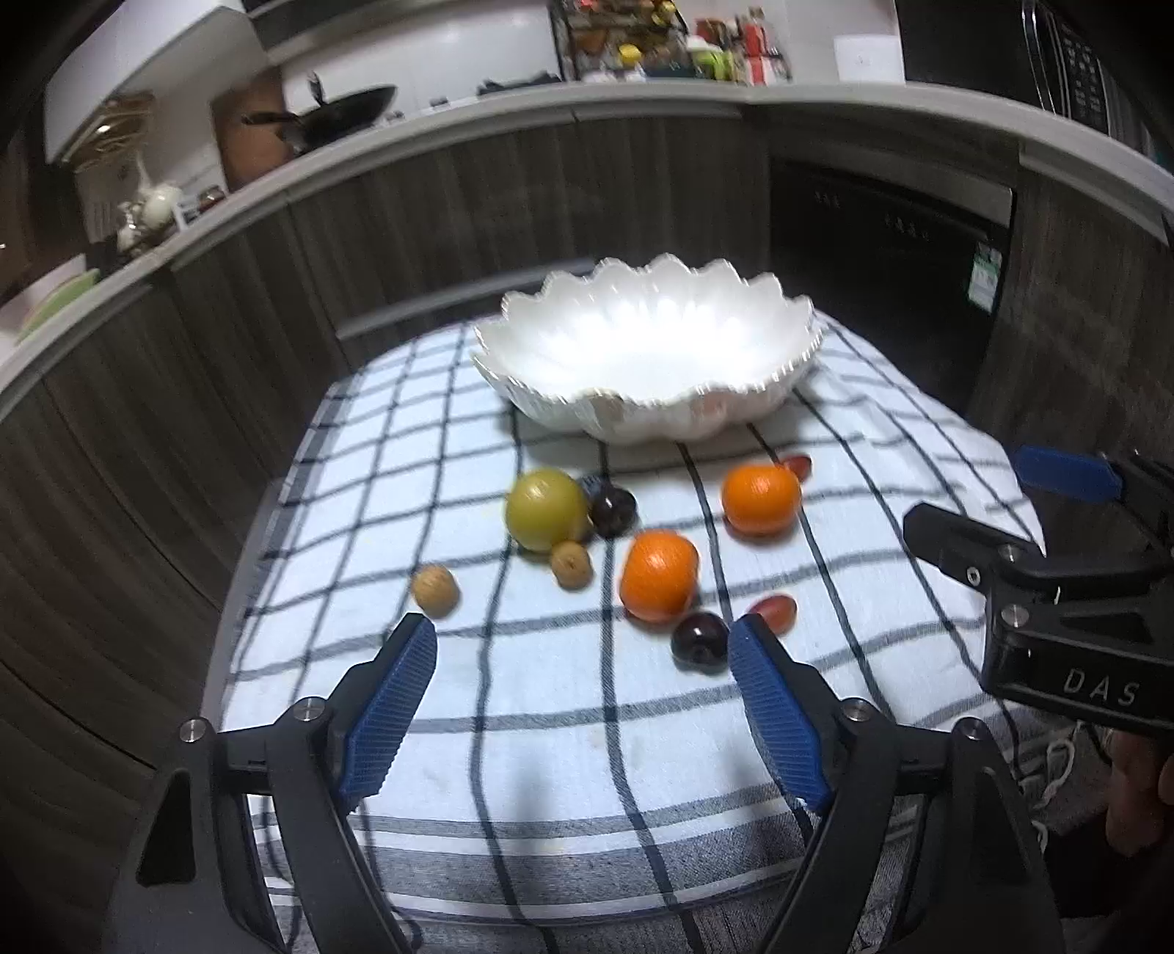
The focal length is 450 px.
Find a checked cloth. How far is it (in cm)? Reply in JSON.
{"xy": [577, 793], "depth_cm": 16.2}
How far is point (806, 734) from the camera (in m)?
0.066
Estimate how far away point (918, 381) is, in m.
0.557
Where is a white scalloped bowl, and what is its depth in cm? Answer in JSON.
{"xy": [670, 349], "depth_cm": 40.5}
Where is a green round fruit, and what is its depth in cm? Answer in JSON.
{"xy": [544, 505], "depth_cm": 23.8}
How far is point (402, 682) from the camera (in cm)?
8.8
